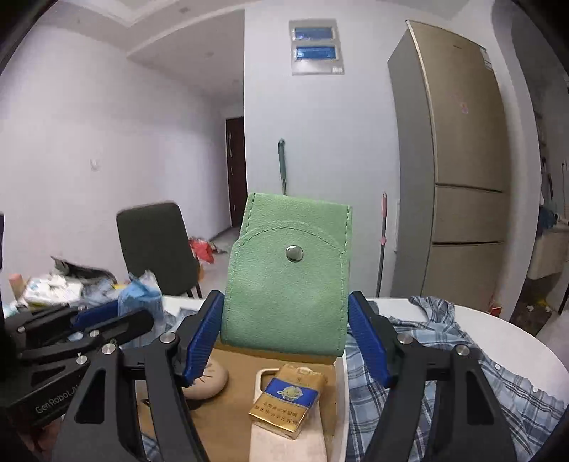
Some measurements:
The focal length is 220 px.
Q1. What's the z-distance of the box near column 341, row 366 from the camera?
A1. It's about 22 cm away.

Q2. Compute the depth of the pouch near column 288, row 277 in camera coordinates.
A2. It's 12 cm away.

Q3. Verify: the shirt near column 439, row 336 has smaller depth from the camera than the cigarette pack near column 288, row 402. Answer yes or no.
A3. no

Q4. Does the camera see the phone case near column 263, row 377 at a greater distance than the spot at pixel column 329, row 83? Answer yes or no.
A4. no

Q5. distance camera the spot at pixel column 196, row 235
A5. About 297 cm from the camera.

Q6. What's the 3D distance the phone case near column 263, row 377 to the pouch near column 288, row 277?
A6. Estimated: 20 cm.

